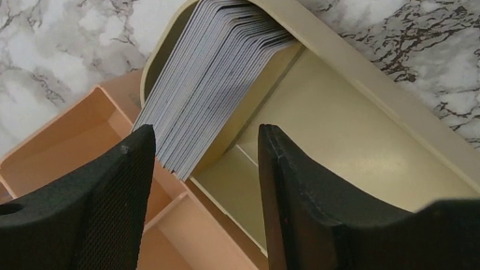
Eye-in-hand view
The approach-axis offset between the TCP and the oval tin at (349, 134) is 3.2 cm.
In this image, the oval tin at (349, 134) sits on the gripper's right.
